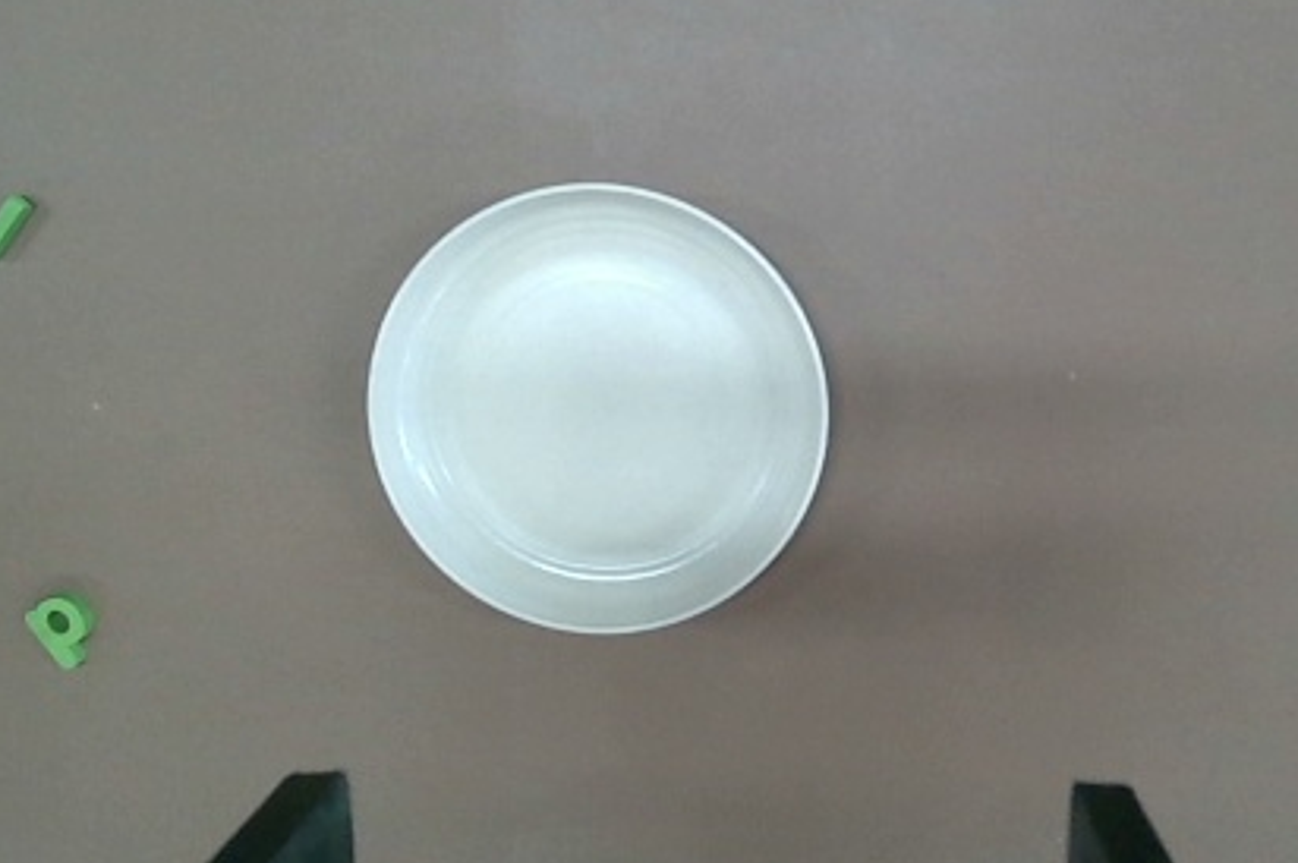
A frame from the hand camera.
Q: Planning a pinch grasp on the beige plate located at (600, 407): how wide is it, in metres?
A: Just about 0.198 metres.
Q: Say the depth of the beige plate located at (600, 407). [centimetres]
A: It's roughly 54.5 centimetres from the lens.
